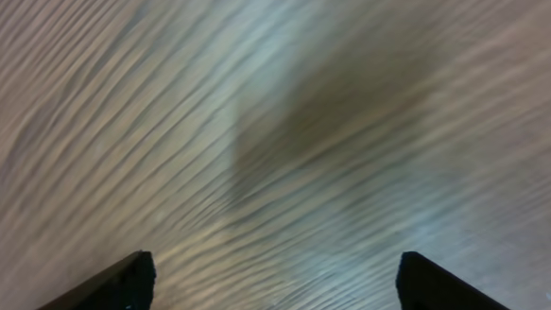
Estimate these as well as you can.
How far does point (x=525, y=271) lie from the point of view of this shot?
Measured from the camera, point (x=525, y=271) is 184mm away.
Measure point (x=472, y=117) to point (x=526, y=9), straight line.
Between point (x=472, y=117) and point (x=526, y=9), the distance is 54mm.
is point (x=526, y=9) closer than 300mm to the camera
Yes
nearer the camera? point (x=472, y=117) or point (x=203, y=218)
Of point (x=472, y=117) and point (x=203, y=218), the lower depth value goes to point (x=472, y=117).
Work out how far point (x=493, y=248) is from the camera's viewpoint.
The z-distance from the camera to point (x=493, y=248) is 182mm.
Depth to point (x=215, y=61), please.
The distance from the camera to point (x=215, y=61) is 168mm.
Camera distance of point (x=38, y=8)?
The photo places point (x=38, y=8) at a depth of 170mm.
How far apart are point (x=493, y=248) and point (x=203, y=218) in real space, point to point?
A string stretched from point (x=493, y=248) to point (x=203, y=218) would measure 177mm.
